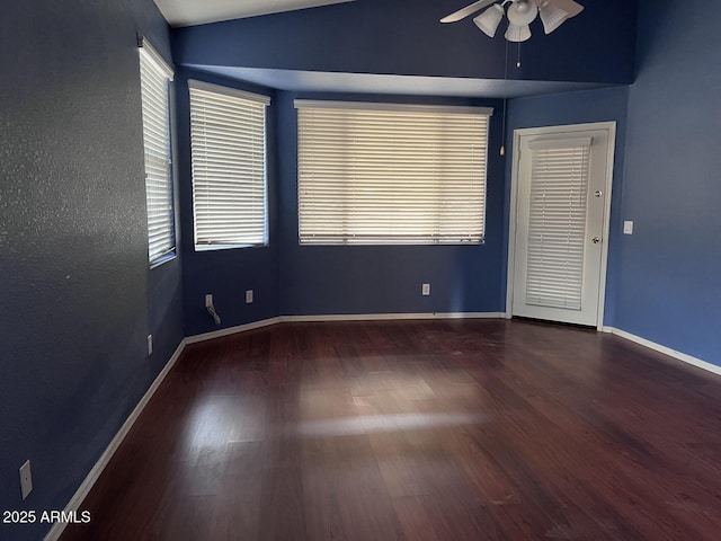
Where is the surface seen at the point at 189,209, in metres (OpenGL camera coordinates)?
(-1.43, 0.52, -4.20)

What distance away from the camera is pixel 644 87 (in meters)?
4.42

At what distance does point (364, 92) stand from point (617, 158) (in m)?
2.50

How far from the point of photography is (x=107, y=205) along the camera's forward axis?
2.41 meters

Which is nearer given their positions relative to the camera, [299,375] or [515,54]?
[299,375]

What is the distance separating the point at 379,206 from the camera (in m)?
5.21

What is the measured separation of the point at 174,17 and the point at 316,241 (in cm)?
233

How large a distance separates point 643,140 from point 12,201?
4.71 m

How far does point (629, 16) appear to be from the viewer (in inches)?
177

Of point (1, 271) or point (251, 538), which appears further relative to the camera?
point (251, 538)

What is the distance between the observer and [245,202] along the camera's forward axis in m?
4.68

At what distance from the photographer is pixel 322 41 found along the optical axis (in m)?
4.12

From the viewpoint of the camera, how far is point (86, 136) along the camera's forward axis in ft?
7.11

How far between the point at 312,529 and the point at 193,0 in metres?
3.36

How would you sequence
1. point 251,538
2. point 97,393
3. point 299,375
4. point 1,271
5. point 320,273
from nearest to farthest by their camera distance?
1. point 1,271
2. point 251,538
3. point 97,393
4. point 299,375
5. point 320,273

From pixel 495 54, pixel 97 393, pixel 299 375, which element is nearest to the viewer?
pixel 97 393

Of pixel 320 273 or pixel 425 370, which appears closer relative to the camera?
pixel 425 370

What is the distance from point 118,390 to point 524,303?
412cm

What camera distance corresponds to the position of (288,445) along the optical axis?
260 centimetres

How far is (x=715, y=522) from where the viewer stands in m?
2.02

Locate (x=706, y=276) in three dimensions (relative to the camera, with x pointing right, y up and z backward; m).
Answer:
(2.65, -0.05, -3.82)

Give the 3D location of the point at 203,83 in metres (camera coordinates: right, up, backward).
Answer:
(-1.30, 1.54, -4.14)

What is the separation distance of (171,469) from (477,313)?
385 centimetres
